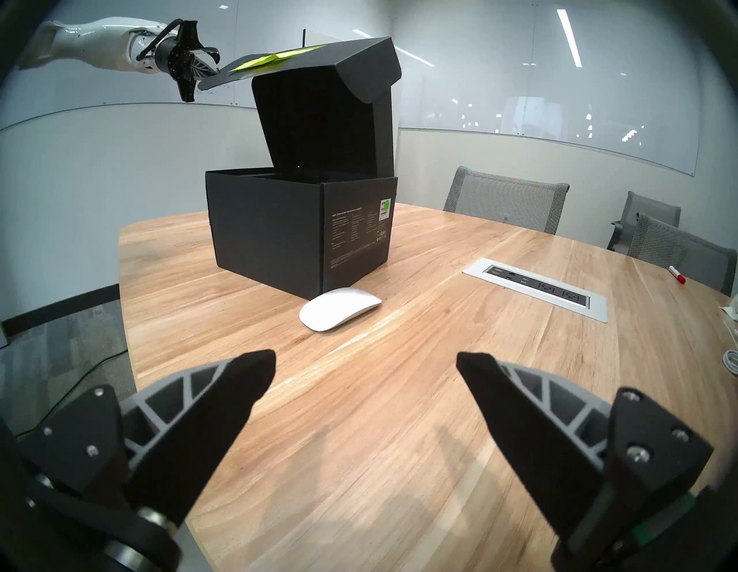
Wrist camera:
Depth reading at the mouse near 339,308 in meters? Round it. about 0.33 meters
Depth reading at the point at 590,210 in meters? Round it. about 2.01 meters
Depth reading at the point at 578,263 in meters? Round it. about 0.62 meters
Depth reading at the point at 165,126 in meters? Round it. about 1.62 meters
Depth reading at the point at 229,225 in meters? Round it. about 0.40 meters
